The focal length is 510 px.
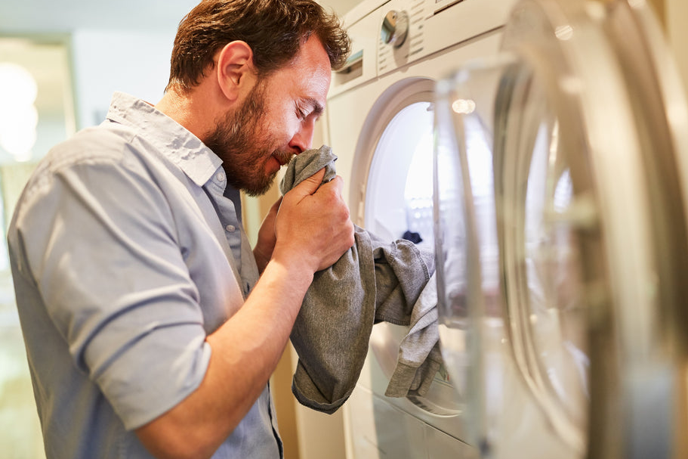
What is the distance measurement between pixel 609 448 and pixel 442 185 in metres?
0.32

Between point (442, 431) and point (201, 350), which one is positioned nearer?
point (201, 350)

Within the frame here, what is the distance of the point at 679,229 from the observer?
32 centimetres

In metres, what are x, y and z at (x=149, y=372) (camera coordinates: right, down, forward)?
(-0.19, 0.14, 0.50)

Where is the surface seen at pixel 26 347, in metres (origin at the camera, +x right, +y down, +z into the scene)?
(-0.42, 0.16, 0.68)

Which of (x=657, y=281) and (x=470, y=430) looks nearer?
(x=657, y=281)

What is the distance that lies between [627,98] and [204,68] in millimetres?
660

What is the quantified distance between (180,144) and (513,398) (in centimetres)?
56

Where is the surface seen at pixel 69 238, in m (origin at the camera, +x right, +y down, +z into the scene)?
(-0.29, 0.01, 0.53)

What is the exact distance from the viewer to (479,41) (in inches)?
29.9

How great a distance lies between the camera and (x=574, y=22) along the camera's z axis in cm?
35

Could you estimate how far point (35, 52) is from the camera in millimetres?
3672

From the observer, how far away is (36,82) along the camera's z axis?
4.53m

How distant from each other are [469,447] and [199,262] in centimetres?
56

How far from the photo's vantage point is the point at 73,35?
3.06 metres

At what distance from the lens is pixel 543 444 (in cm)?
48

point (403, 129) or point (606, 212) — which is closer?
point (606, 212)

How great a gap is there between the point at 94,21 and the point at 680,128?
3.35 metres

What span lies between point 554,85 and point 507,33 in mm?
180

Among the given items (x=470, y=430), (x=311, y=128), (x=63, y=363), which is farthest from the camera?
(x=311, y=128)

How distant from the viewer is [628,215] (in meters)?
0.30

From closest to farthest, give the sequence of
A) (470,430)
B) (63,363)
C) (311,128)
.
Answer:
(470,430), (63,363), (311,128)

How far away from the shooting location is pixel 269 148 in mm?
849
